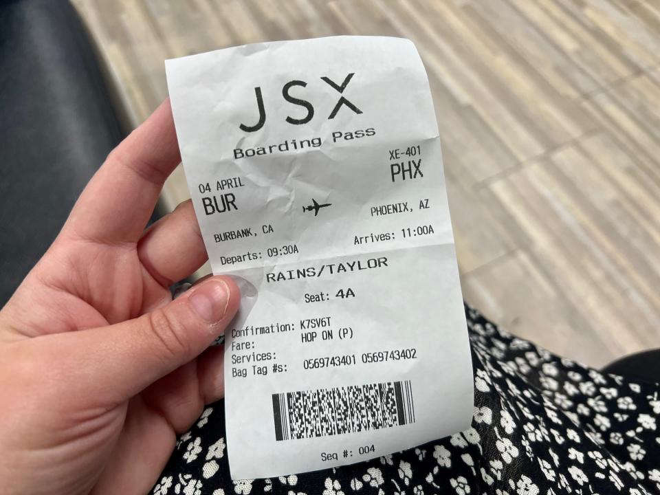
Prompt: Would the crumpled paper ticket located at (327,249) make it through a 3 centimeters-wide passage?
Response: No.

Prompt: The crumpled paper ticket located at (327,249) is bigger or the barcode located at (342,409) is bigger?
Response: The crumpled paper ticket.

